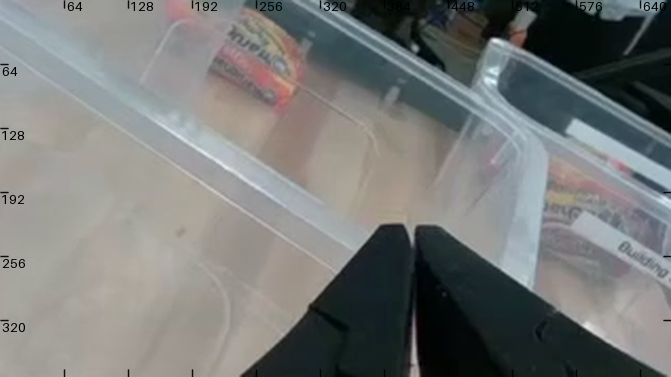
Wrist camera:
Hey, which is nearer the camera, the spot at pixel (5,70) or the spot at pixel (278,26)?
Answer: spot at pixel (5,70)
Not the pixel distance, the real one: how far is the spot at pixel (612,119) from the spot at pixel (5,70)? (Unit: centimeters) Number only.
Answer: 42.2
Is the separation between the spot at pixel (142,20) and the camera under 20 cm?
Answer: no
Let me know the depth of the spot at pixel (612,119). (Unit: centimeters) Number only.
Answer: 49.7
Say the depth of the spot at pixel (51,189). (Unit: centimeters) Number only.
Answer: 21.7
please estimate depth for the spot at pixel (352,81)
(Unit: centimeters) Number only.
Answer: 34.9
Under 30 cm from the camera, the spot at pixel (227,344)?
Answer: yes
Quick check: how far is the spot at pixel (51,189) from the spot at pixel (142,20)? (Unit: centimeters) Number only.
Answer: 18.3
